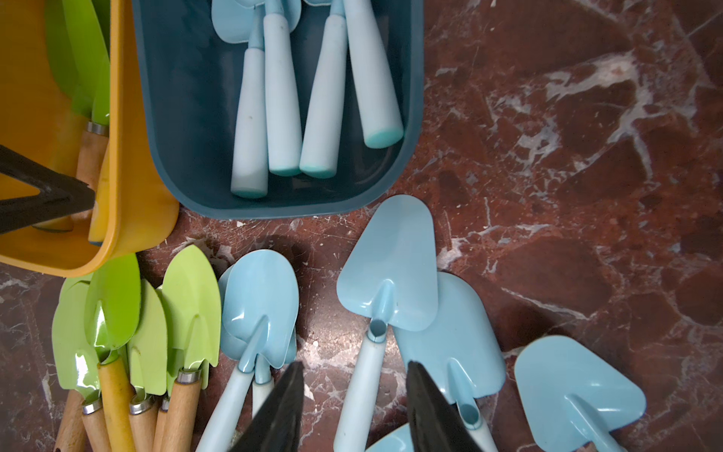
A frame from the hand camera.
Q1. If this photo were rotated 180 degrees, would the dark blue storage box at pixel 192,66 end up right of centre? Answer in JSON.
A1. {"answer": "yes"}

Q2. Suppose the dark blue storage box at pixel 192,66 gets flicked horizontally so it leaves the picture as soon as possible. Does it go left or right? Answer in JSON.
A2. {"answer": "left"}

